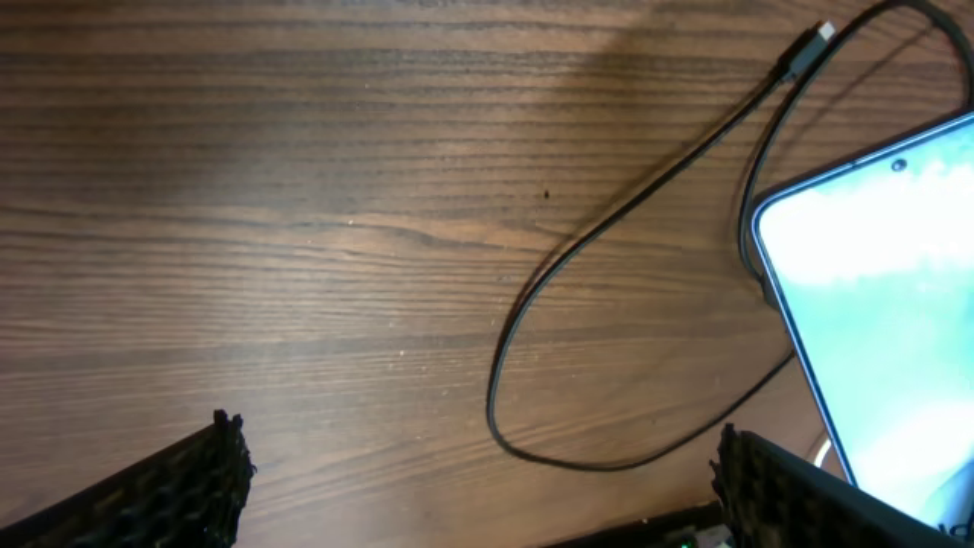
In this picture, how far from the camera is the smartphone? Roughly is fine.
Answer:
~14 cm.
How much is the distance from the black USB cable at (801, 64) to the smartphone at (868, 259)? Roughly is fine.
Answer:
~15 cm.
